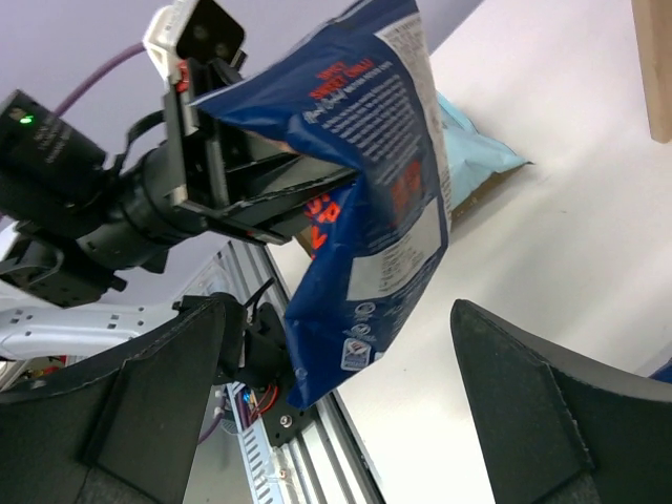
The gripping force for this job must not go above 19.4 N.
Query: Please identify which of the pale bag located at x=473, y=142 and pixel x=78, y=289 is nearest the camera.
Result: pixel x=78, y=289
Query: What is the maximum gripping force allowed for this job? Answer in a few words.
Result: 19.4 N
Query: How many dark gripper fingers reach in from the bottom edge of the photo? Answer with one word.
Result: Two
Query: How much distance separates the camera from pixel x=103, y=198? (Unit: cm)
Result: 24.9
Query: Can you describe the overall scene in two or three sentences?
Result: A black robotic gripper on the left is holding a dark blue packet with white and red printing over a white surface. A light blue packet lies behind it, and metal rails and cables can be seen at the lower left. The dark fingers of the camera's own gripper frame the bottom of the view.
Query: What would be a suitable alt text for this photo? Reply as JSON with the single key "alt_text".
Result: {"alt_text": "A black robot gripper holds a dark blue snack bag above a white surface, seen from another gripper's wrist camera."}
